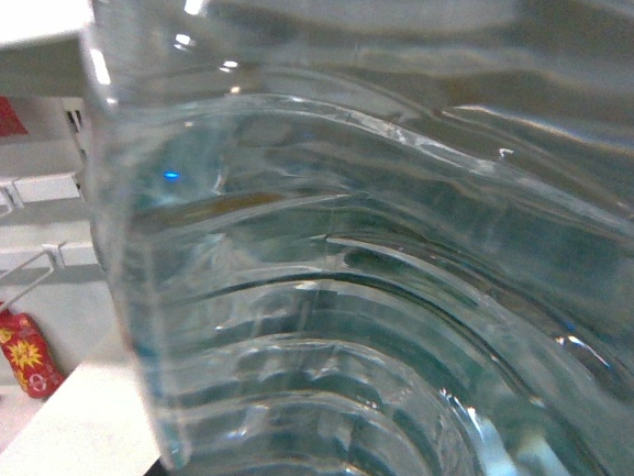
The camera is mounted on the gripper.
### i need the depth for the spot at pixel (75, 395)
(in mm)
378 millimetres

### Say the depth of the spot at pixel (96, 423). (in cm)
34 centimetres

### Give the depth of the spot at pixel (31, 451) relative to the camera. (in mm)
329 millimetres

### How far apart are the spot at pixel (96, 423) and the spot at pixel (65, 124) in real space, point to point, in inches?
14 inches

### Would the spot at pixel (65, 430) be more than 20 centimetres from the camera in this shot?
yes

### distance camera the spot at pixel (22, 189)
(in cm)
54 centimetres

